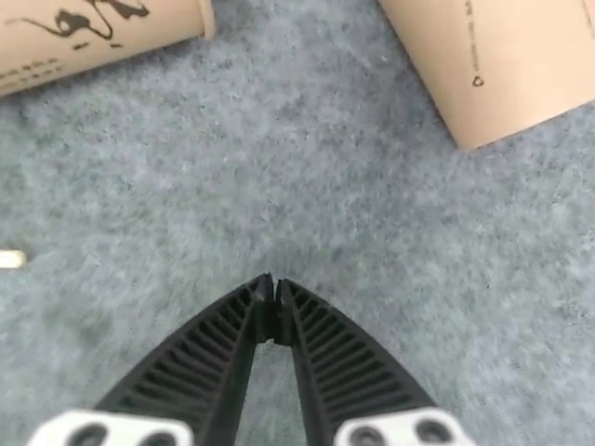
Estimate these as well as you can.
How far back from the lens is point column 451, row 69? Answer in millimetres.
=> Somewhere near 138 mm.
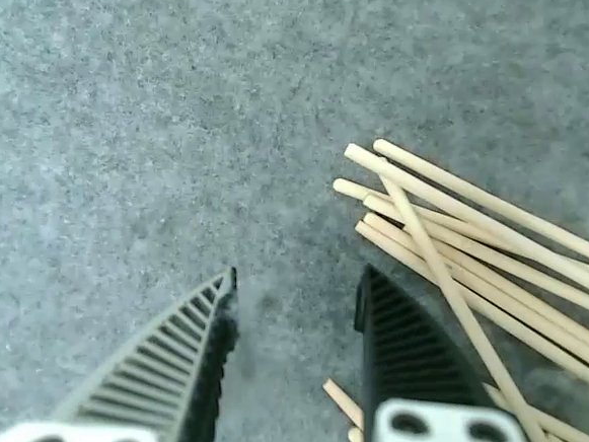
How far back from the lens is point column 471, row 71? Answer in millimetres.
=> Somewhere near 172 mm.
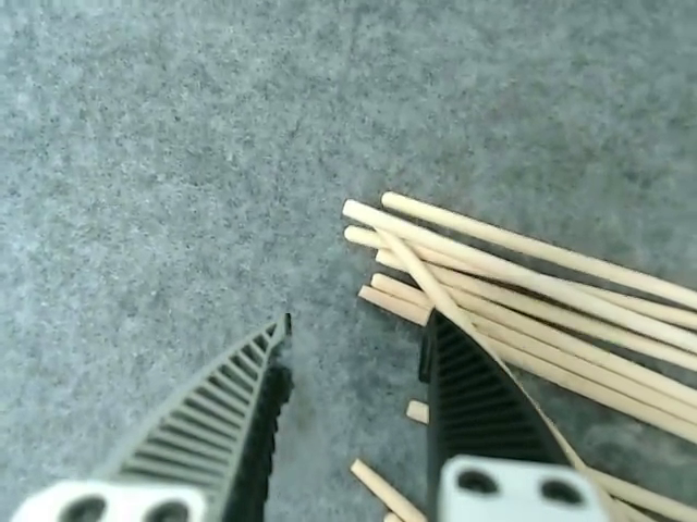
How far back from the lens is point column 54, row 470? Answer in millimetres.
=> Somewhere near 156 mm.
